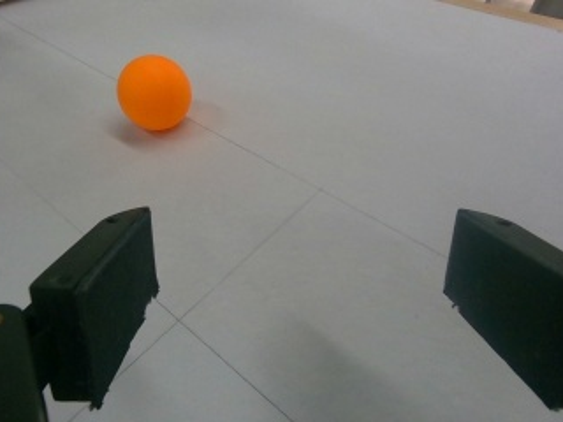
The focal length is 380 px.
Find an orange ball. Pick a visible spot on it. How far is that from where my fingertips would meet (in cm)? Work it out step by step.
Where the fingertips would meet: at (295, 233), depth ≈ 11.2 cm
Orange ball: at (155, 95), depth ≈ 19.8 cm
Forward = object depth − fingertip depth = 19.8 − 11.2 = 8.6 cm
Right of the fingertips ≈ -6.6 cm
Down from the fingertips ≈ -6.6 cm
Distance = √(forward² + right² + down²) = √(8.6² + (-6.6)² + (-6.6)²) = 12.7 cm
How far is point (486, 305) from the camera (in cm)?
7.9
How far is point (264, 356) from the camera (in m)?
0.133
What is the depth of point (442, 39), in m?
0.314
